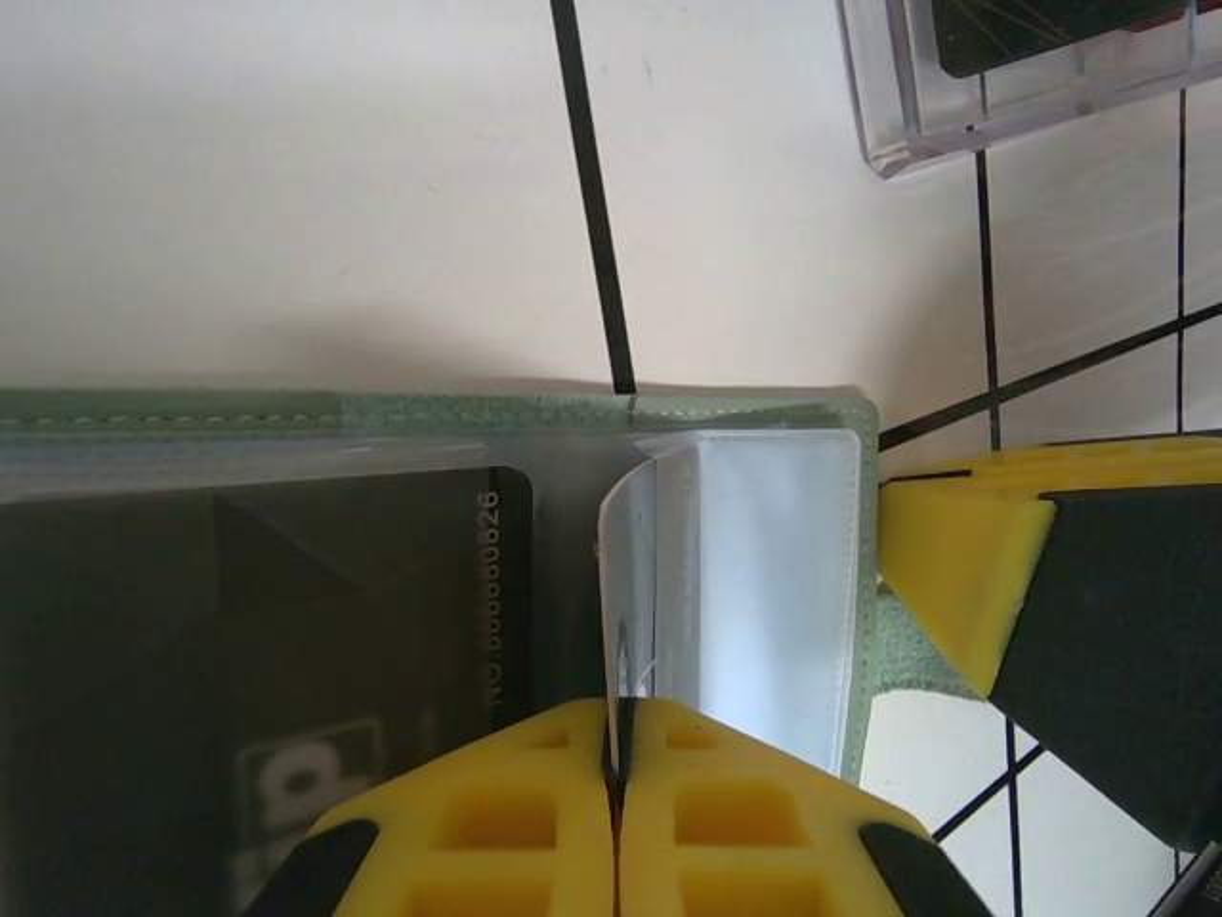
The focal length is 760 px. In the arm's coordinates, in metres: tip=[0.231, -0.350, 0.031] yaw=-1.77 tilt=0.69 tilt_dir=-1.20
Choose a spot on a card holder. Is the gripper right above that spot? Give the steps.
Card holder: at (382, 411)
Where the gripper would land: (544, 689)
Gap right in the image ~ -0.020 m
Gap up in the image ~ 0.040 m
Image right, in the arm's axes = (cos(yaw), sin(yaw)) = (cos(-1.77), sin(-1.77)) = (-0.198, -0.980)
Image up, in the arm's axes = (-sin(yaw), cos(yaw)) = (0.980, -0.198)
Move = gap right * image right + gap up * image up = -0.020 * (-0.198, -0.980) + 0.040 * (0.980, -0.198) = (0.043, 0.012) m
Goal = tip + move = (0.231, -0.350) + (0.043, 0.012) = (0.274, -0.338) m
Distance to move = sqrt(0.043**2 + 0.012**2) = 0.045 m
Lined up (within 0.02 m)? 0.045 >= 0.02, so no
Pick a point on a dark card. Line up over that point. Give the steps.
Dark card: at (249, 631)
Where the gripper would land: (544, 689)
Gap right in the image ~ -0.039 m
Gap up in the image ~ 0.016 m
Image right, in the arm's axes = (cos(yaw), sin(yaw)) = (cos(-1.77), sin(-1.77)) = (-0.198, -0.980)
Image up, in the arm's axes = (-sin(yaw), cos(yaw)) = (0.980, -0.198)
Move = gap right * image right + gap up * image up = -0.039 * (-0.198, -0.980) + 0.016 * (0.980, -0.198) = (0.023, 0.035) m
Goal = tip + move = (0.231, -0.350) + (0.023, 0.035) = (0.254, -0.315) m
Distance to move = sqrt(0.023**2 + 0.035**2) = 0.042 m
Lined up already (within 0.02 m)? 0.042 >= 0.02, so no
